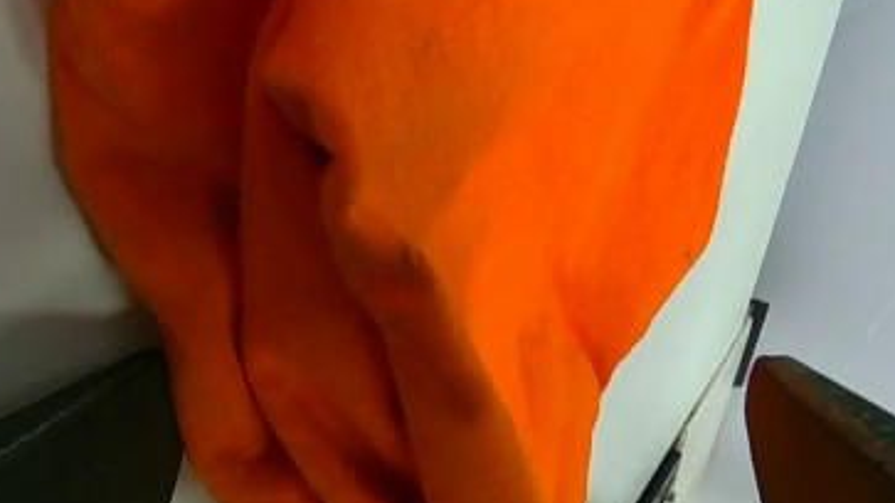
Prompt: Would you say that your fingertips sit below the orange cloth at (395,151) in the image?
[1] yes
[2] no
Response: [1] yes

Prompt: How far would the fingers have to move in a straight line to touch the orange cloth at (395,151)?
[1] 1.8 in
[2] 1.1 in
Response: [1] 1.8 in

